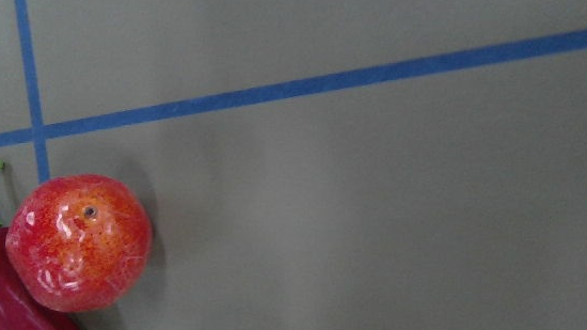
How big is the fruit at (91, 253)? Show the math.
Actual size ≈ 7.4 cm
Edge pixels: (31, 193), (127, 289)
Size in the image = sqrt((127 - 31)^2 + (289 - 193)^2) = 136 px
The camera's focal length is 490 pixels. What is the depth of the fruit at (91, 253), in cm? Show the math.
Depth = focal length * actual size / size in the image = 490 * 7.4 / 136 = 26.7 cm
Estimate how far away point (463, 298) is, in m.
0.267
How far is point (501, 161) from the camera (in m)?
0.259
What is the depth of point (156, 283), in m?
0.322
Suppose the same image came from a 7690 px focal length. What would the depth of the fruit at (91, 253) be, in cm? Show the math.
Depth = focal length * actual size / size in the image = 7690 * 7.4 / 136 = 418.4 cm
